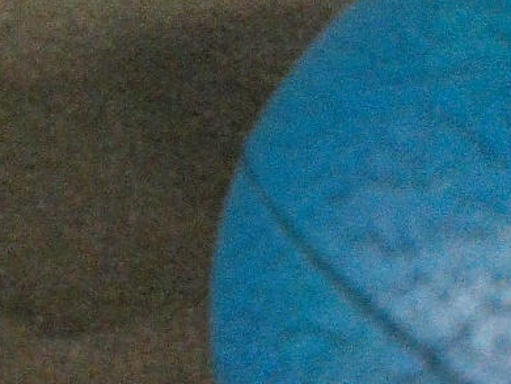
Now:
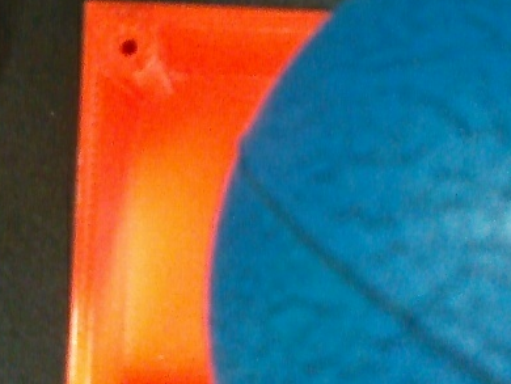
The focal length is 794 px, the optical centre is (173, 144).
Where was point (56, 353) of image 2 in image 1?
out of view
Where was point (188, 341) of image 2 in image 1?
out of view
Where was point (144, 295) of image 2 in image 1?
out of view
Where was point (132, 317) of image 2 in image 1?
out of view
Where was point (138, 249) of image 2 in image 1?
out of view
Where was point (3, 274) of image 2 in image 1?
out of view
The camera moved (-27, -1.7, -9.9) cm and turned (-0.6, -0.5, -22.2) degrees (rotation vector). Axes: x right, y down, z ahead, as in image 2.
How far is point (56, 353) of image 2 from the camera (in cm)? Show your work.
In image 1: out of view, so can't triangulate
Depth ≈ 20.0 cm
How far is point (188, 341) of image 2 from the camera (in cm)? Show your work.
In image 1: out of view, so can't triangulate
Depth ≈ 19.7 cm
